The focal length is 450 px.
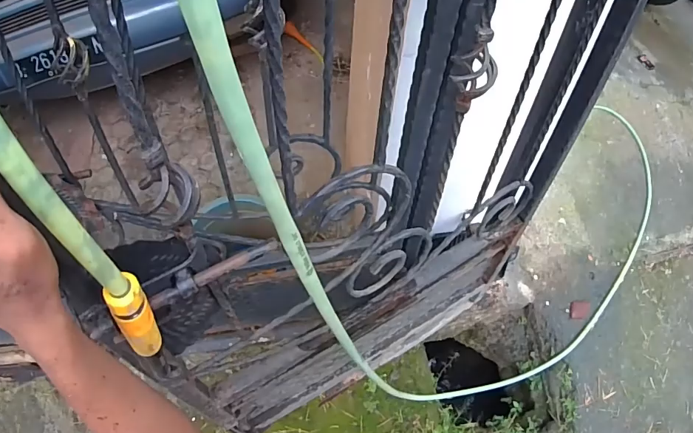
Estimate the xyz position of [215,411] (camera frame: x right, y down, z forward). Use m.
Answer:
(-0.244, 0.340, 0.735)

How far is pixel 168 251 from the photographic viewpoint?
41.2cm

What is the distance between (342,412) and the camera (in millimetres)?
1432

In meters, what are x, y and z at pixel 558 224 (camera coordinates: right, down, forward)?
(0.807, 0.024, 1.600)

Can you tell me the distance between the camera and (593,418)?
1.342m

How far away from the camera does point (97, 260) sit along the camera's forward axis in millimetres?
276

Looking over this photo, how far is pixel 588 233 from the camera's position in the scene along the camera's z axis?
1.604m

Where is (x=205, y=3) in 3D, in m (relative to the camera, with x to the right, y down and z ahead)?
(-0.077, -0.111, 0.211)

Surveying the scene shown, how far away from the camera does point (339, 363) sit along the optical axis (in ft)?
3.366

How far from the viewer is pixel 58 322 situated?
221mm

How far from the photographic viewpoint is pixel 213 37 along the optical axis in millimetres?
229

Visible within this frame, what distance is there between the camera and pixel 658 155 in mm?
1786
